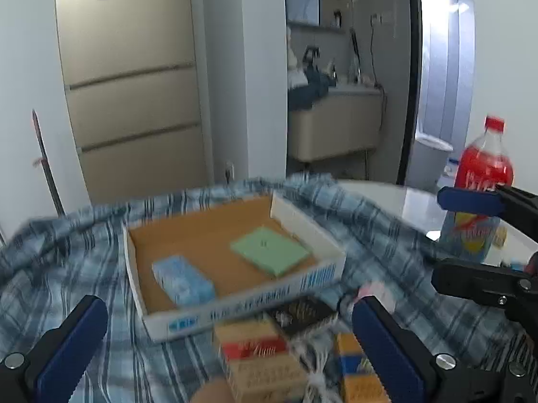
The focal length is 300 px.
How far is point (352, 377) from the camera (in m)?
0.21
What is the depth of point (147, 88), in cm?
102.1
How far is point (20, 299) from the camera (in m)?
0.30
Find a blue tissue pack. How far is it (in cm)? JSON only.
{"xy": [186, 286], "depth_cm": 31.4}
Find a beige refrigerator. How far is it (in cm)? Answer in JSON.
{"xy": [124, 17], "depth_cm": 85.3}
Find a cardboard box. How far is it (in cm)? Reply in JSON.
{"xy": [202, 236], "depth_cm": 44.0}
